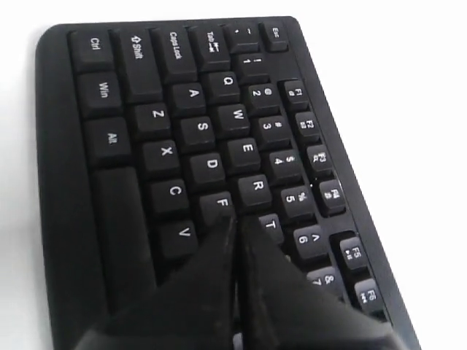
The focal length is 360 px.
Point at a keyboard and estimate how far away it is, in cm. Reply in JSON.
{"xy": [177, 124], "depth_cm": 16.8}
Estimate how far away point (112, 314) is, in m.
0.14
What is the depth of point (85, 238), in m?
0.14
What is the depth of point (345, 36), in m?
0.25
